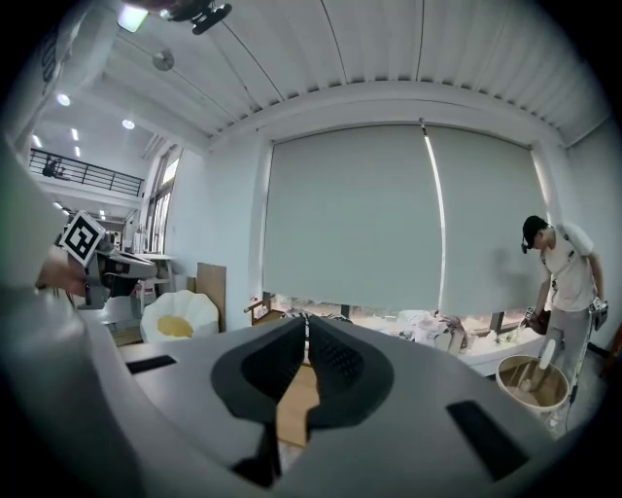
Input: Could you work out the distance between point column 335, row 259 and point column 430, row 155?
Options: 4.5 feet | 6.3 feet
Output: 4.5 feet
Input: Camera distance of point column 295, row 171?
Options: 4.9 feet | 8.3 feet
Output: 4.9 feet
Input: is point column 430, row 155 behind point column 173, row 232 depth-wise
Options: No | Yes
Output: No
